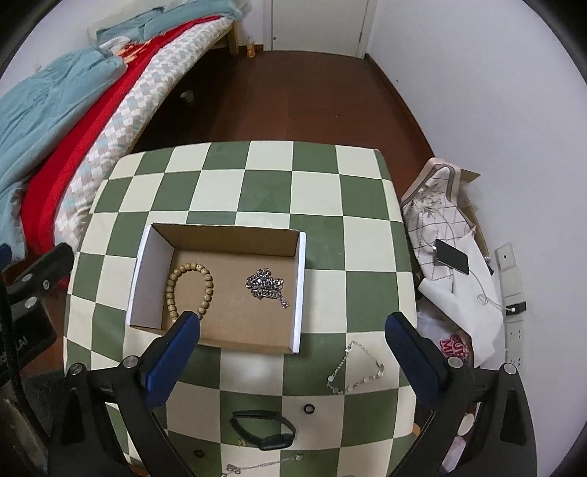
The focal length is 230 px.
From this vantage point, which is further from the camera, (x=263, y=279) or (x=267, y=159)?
(x=267, y=159)

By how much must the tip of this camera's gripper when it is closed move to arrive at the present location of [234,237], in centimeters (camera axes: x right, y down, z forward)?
(-6.5, -5.0, 11.8)

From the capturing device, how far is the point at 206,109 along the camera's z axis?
106.6 centimetres

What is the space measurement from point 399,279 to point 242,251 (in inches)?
8.45

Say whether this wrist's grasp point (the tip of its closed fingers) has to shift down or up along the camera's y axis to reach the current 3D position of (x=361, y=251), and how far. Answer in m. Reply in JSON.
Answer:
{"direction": "up", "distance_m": 0.034}

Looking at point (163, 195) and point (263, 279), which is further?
point (163, 195)

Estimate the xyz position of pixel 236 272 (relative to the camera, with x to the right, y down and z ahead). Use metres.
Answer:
(-0.070, 0.029, 0.280)

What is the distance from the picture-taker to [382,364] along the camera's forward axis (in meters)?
0.244

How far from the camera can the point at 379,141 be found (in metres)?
1.018

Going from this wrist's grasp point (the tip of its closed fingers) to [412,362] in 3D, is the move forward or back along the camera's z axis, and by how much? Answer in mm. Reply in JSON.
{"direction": "back", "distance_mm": 52}

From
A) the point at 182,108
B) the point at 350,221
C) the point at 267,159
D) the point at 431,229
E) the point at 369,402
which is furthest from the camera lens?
the point at 182,108

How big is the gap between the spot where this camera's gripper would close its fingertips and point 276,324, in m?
0.142

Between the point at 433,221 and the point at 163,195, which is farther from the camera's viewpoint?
the point at 433,221

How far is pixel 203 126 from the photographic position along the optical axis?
100.1 cm

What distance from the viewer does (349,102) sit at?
3.743 feet

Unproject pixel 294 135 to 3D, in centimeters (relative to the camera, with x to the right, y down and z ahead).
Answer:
(1.1, -54.5, 98.7)

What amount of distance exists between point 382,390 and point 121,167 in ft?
1.948

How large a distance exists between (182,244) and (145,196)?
0.471 ft

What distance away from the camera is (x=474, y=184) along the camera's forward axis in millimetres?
629

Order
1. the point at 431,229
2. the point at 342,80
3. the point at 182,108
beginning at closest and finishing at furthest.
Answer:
1. the point at 431,229
2. the point at 182,108
3. the point at 342,80

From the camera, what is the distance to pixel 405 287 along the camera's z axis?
0.283 m

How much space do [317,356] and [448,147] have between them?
1063 millimetres

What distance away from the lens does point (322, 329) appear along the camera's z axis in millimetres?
260

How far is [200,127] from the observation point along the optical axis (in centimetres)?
100.2

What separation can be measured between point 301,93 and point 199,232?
1319mm

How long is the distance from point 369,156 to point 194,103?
1273 mm

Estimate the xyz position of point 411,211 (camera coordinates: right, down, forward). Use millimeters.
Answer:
(372, -119, 630)
